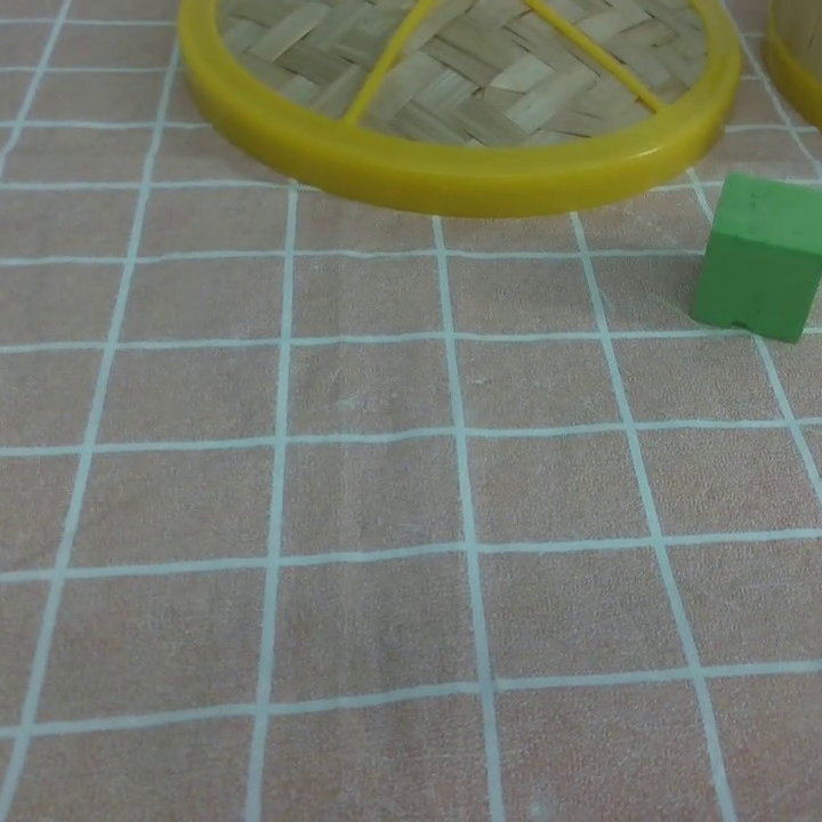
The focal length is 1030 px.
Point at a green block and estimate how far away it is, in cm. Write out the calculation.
Location: (764, 270)
Edge pixels: (747, 330), (784, 182)
Size in pixels = sqrt((784 - 747)^2 + (330 - 182)^2) = 153 px
Actual size: about 4.7 cm
Depth = focal length * actual size / size in pixels = 1030 * 4.7 / 153 = 31.6 cm
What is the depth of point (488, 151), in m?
0.352
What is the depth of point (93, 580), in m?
0.242
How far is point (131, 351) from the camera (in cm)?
29.5
